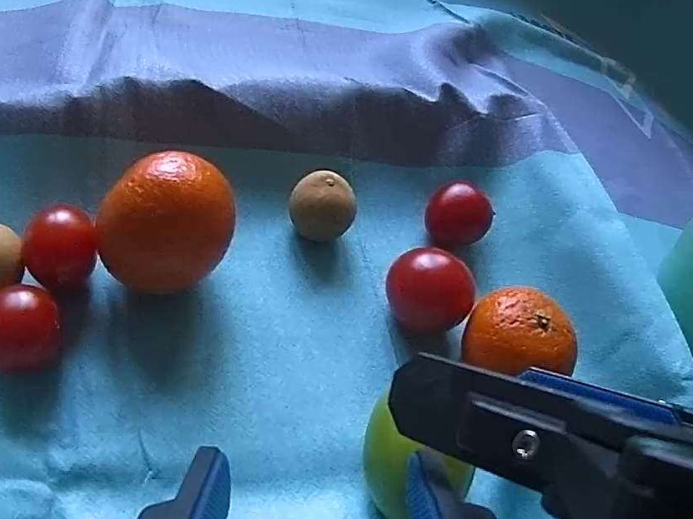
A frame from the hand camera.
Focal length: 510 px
Which direction, left or right, in the image should the green fruit at [387, 449] be carried to place it onto the orange at [164, 223]? left
To reach the tomato at [429, 287] starting at the orange at [164, 223], which would be the wrong way to move in the image, right or left? left
